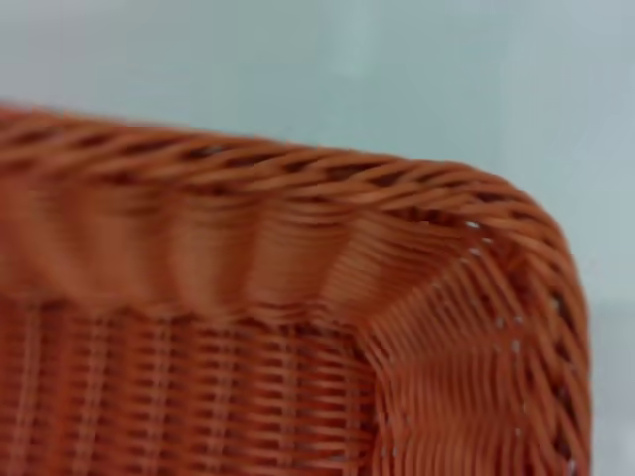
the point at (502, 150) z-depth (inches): 10.2
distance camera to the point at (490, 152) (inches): 10.1
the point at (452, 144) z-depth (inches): 10.0
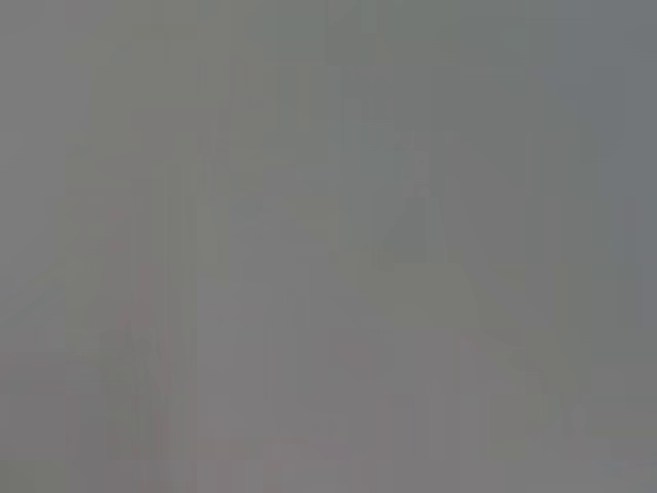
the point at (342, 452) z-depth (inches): 12.4
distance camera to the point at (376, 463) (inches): 12.3
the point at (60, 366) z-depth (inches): 13.4
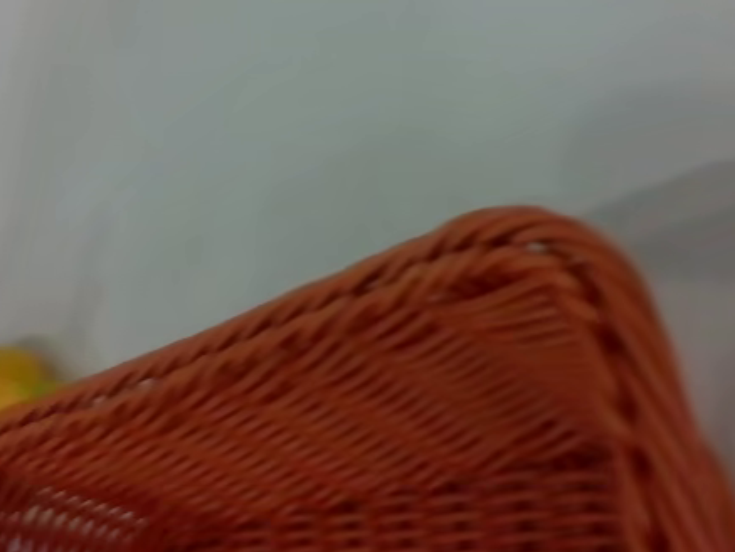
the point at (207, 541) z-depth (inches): 14.5
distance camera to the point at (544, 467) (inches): 11.3
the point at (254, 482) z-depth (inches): 13.0
